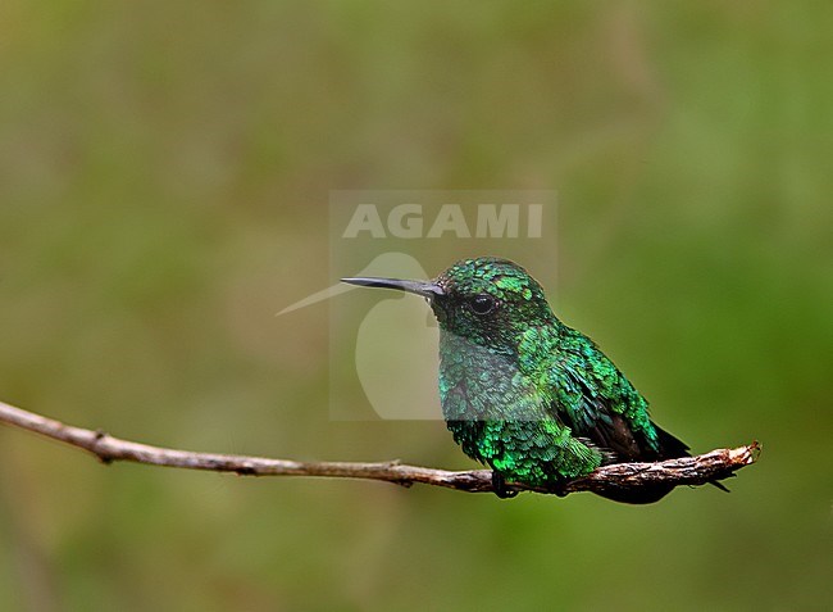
### Jaw opening for the hummingbird at (531, 384)?
(a) 2.8 cm (b) 4.5 cm
a

